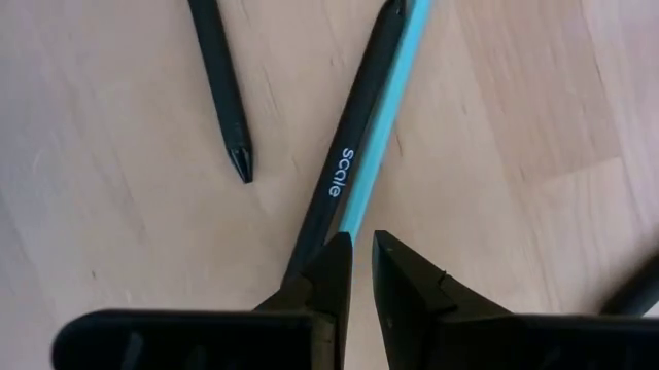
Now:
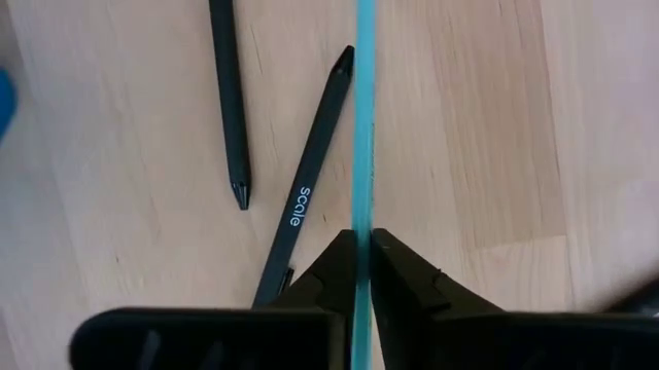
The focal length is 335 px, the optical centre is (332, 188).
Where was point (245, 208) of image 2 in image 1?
[249, 180]
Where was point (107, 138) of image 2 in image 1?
[60, 119]
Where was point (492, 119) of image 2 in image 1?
[522, 36]
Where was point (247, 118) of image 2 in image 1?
[237, 71]
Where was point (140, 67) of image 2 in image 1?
[92, 25]
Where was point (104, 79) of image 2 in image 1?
[46, 46]
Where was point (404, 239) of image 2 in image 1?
[443, 189]
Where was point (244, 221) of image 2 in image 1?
[249, 196]
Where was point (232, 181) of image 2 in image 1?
[229, 150]
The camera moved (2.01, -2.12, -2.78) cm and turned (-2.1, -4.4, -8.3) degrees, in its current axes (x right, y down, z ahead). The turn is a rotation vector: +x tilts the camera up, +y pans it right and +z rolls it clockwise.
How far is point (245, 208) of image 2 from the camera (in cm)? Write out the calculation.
Same point in image 1: (249, 180)
Lens distortion: small
With the camera's turn undone = (249, 180) rotated by (2.1, 4.4, 8.3) degrees = (278, 158)
Parallax in y = 158 - 208 = -50 px
Pixels from centre = 158 - 188 = -30 px
Depth = (focal length * move down - pixels from centre * move ahead) / parallax = (335 * (-2.12) - (-30) * (-2.78)) / (-50) = (-710.2 - 83.4) / (-50) = -793.6 / (-50) = 15.9 cm
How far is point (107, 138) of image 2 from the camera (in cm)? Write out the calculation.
Same point in image 1: (60, 119)
Lens distortion: small
With the camera's turn undone = (60, 119) rotated by (2.1, 4.4, 8.3) degrees = (111, 75)
Parallax in y = 75 - 138 = -63 px
Pixels from centre = 75 - 188 = -113 px
Depth = (focal length * move down - pixels from centre * move ahead) / parallax = (335 * (-2.12) - (-113) * (-2.78)) / (-63) = (-710.2 - 314.14) / (-63) = -1024.34 / (-63) = 16.3 cm
